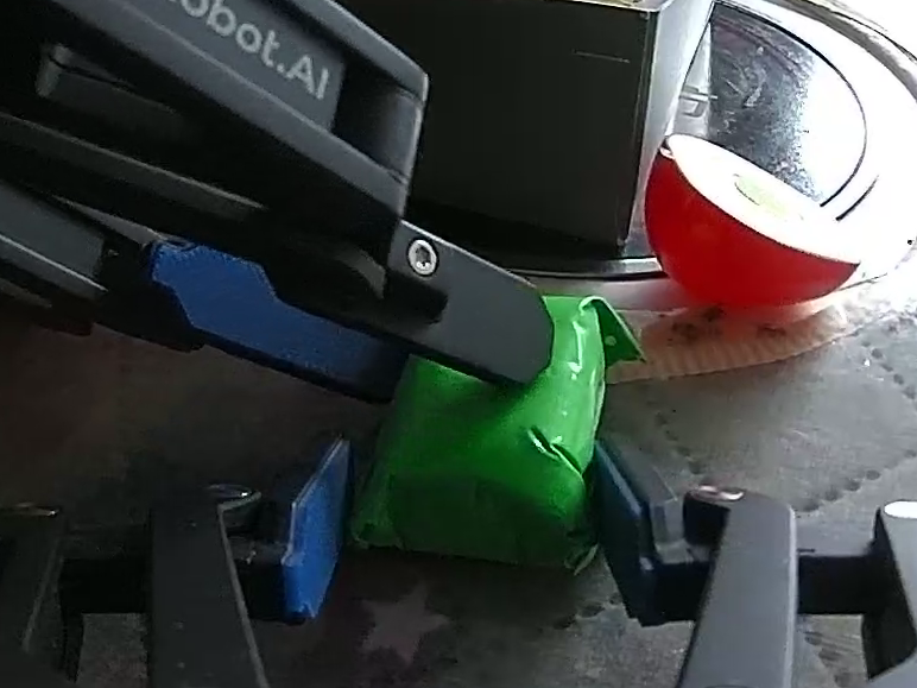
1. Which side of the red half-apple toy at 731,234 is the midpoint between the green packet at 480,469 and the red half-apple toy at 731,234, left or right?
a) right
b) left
b)
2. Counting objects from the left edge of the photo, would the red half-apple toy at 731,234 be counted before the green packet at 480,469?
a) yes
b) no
b)
